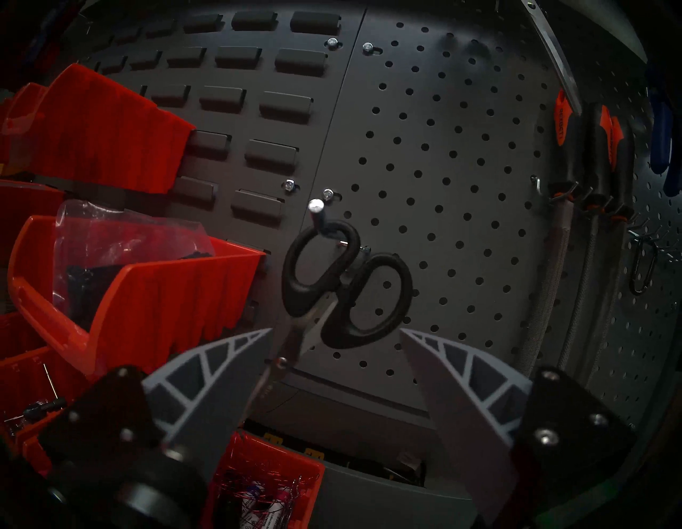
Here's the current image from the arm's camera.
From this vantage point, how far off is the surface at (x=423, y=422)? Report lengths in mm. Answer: Approx. 228 mm.
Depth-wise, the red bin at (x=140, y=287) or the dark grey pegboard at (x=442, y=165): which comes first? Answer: The red bin.
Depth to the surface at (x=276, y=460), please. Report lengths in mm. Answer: Approx. 210 mm.
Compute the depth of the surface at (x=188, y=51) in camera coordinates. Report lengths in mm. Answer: Approx. 247 mm.
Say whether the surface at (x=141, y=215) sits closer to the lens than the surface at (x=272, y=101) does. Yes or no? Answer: Yes.
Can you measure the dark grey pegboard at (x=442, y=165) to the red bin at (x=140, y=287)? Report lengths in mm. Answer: Approx. 234 mm.
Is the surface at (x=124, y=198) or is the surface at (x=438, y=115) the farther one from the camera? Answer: The surface at (x=124, y=198).
